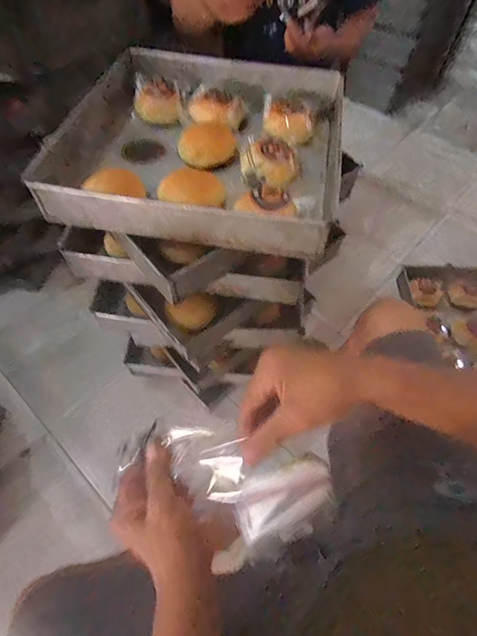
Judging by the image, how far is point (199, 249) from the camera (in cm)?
51.3

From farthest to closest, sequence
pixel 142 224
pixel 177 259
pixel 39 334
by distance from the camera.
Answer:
pixel 39 334
pixel 177 259
pixel 142 224

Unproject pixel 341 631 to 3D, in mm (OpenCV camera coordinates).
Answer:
(113, 342, 387)

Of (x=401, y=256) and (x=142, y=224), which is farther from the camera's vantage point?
(x=401, y=256)

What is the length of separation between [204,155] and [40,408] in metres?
0.84

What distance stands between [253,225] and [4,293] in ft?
3.42

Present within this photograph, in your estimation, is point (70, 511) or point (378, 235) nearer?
point (70, 511)

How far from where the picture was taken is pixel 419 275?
110.4cm

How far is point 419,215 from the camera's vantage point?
4.517ft

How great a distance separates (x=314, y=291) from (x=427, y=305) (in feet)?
1.24

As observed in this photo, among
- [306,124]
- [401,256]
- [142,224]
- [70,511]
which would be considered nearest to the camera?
[142,224]

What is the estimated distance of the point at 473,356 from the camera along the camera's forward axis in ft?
3.26

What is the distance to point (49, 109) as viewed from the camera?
3.630ft

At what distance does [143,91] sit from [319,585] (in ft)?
2.63

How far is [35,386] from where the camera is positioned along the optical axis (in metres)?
1.03

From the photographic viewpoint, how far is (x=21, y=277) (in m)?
1.17

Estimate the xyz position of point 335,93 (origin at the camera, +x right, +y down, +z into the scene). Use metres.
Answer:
(0.179, -0.413, 0.653)

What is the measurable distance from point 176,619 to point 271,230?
41.2 centimetres

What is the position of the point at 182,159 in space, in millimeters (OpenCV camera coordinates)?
(-95, -267, 596)

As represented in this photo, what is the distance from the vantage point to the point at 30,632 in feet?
1.44

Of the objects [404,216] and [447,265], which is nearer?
[447,265]

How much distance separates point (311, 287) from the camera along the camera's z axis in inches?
51.71

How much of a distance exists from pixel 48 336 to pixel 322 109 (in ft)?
3.26
